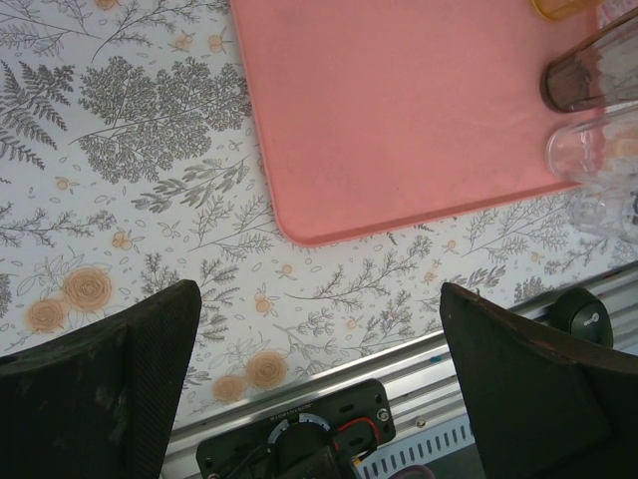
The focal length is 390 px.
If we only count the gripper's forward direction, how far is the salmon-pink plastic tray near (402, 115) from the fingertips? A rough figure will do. 0.26 m.
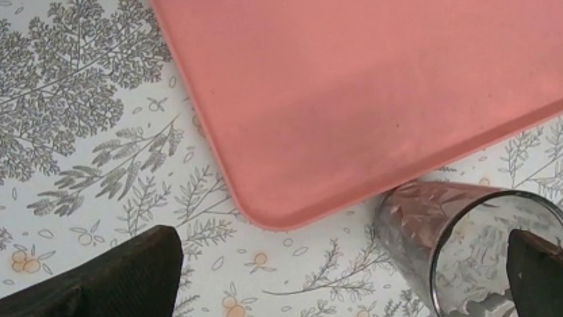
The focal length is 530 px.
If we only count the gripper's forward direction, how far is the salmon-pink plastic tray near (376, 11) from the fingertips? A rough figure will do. 0.24 m.
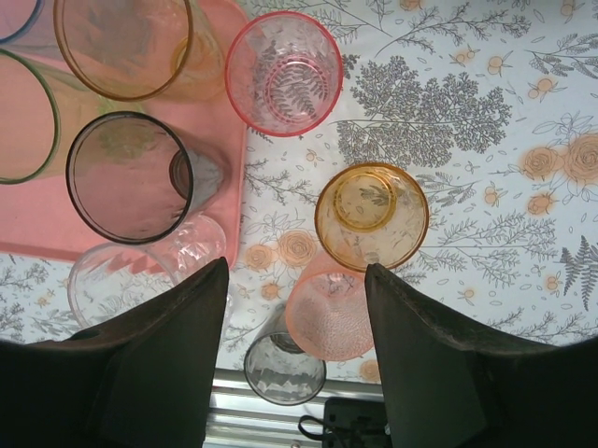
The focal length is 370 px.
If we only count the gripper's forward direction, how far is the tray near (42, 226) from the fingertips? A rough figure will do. 0.17 m.
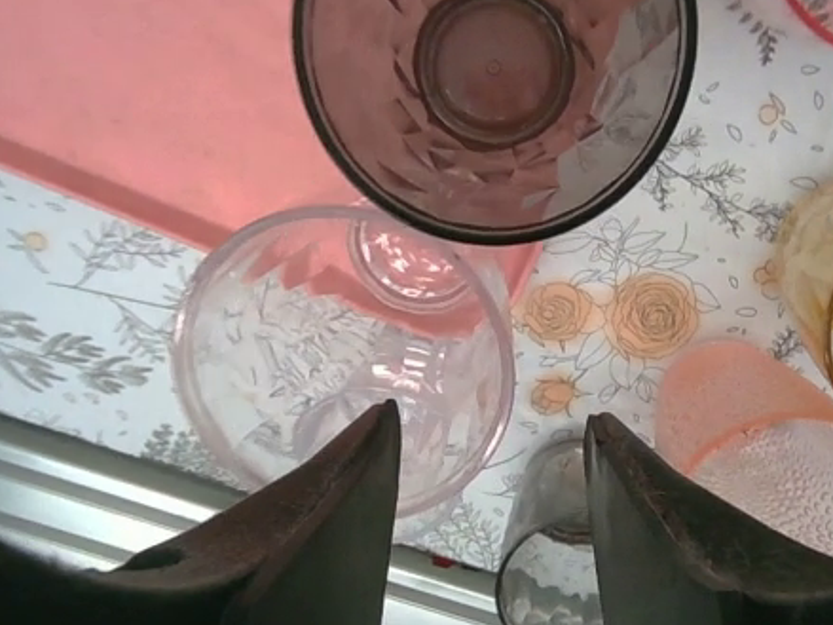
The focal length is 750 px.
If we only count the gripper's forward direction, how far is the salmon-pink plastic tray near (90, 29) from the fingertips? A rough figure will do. 0.19 m.
